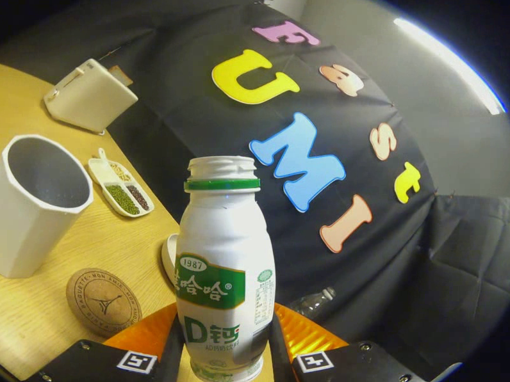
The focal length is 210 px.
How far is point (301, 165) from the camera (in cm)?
79.8
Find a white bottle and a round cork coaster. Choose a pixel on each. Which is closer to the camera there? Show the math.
White bottle: at (223, 265), depth ≈ 9.1 cm
Round cork coaster: at (104, 302), depth ≈ 17.6 cm
Compare the depths: 9.1 < 17.6
Closer to the camera: white bottle
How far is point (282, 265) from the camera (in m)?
0.86
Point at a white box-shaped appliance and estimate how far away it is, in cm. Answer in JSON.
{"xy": [90, 96], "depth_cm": 30.3}
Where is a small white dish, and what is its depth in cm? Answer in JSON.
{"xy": [121, 189], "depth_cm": 39.5}
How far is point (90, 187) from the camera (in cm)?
12.7
